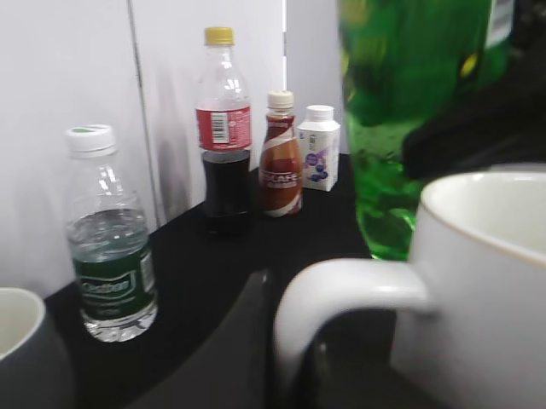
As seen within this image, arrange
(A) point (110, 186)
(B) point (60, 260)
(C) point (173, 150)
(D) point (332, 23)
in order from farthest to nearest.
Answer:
(D) point (332, 23) > (C) point (173, 150) > (B) point (60, 260) > (A) point (110, 186)

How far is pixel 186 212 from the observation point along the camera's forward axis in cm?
57.3

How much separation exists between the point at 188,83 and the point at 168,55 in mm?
49

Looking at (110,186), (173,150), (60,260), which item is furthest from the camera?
(173,150)

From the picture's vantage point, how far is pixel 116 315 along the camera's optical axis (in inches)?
13.05

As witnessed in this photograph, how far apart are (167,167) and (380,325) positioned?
1.070ft

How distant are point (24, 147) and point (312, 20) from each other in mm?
599

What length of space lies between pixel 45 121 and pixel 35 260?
126 mm

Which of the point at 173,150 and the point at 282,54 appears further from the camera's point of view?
the point at 282,54

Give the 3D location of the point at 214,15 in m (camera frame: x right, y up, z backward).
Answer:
(-0.083, 0.245, -0.595)

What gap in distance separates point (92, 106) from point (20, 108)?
0.247 ft

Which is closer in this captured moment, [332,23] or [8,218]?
[8,218]

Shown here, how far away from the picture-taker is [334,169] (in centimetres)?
66.7

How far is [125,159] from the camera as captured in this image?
0.471m

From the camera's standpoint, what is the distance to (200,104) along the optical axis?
1.518 feet

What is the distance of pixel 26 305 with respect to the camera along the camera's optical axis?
26.7 cm

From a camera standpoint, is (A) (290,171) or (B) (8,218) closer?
(B) (8,218)

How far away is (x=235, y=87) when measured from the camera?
463mm

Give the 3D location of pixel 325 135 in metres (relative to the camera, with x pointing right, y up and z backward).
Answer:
(0.078, 0.080, -0.630)

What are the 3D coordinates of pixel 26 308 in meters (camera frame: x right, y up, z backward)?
(-0.156, -0.075, -0.267)

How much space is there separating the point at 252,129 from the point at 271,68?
5.17 inches

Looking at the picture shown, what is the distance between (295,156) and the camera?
0.550 m

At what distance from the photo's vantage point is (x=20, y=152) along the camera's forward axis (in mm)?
361
